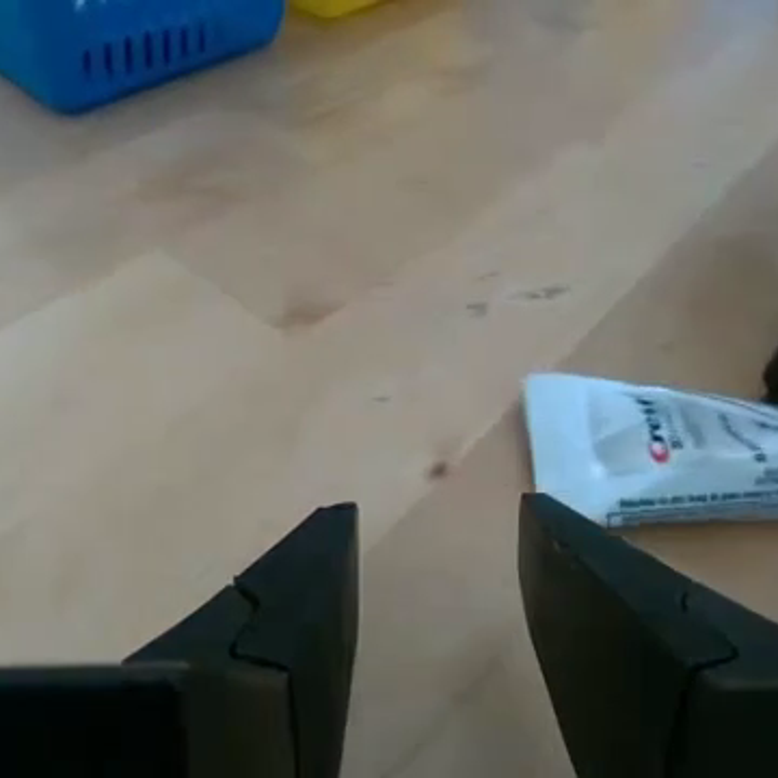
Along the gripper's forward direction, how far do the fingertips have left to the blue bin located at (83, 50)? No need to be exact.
Around 12 centimetres
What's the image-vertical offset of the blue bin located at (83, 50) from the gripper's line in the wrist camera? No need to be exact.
Up: 8 centimetres
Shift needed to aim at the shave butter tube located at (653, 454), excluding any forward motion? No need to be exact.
Right: 4 centimetres, then up: 0 centimetres
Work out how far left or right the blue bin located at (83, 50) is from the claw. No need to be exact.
Left: 9 centimetres
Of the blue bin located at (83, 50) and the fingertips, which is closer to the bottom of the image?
The fingertips
